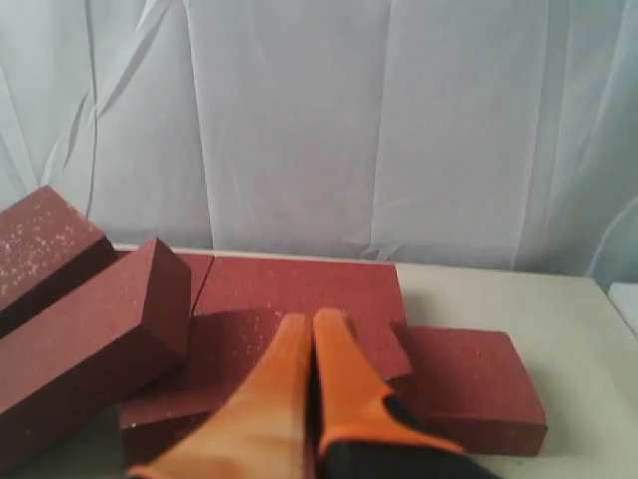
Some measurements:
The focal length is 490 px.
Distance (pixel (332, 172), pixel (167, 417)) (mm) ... 401
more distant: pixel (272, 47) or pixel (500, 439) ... pixel (272, 47)
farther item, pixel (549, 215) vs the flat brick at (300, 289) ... pixel (549, 215)
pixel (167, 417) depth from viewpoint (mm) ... 372
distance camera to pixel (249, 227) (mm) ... 738
